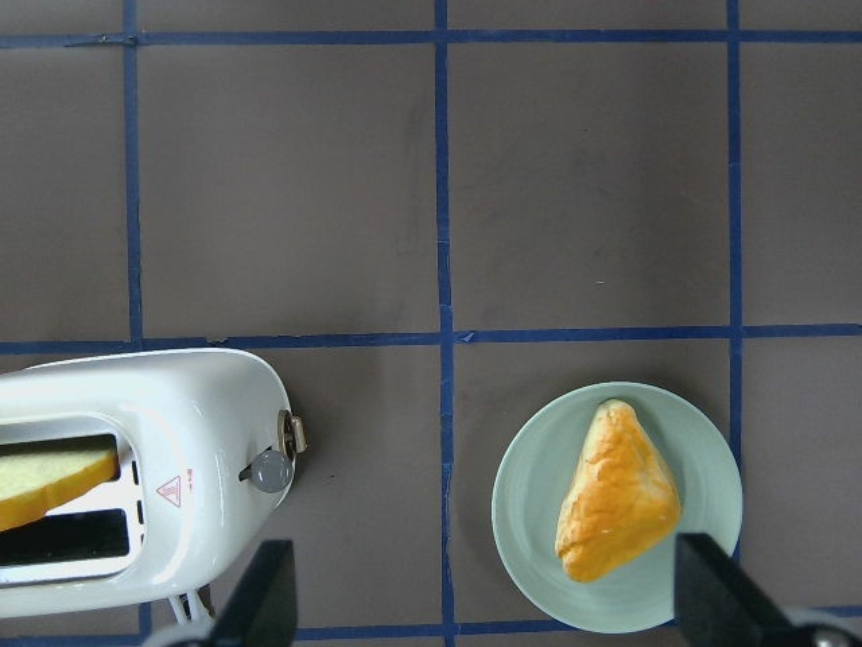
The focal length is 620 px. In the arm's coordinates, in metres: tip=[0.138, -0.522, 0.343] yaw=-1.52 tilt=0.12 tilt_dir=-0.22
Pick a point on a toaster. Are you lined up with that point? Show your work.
Toaster: pixel (205, 432)
Going straight down, the gripper lands at: (437, 405)
Offset right in the image ≈ -0.132 m
Offset up in the image ≈ 0.006 m (as if seen from straight overhead; perspective puts the point's pixel below the landing spot)
Image right, in the arm's axes = (cos(yaw), sin(yaw)) = (cos(-1.52), sin(-1.52)) = (0.051, -0.999)
Image up, in the arm's axes = (-sin(yaw), cos(yaw)) = (0.999, 0.051)
Move = offset right × image right + offset up × image up = -0.132 × (0.051, -0.999) + 0.006 × (0.999, 0.051) = (-0.001, 0.132) m
Goal = tip + move = (0.138, -0.522) + (-0.001, 0.132) = (0.137, -0.390) m
Distance to move = √((-0.001)² + 0.132²) = 0.132 m
Lined up (within 0.02 m)? 0.132 ≥ 0.02, so no
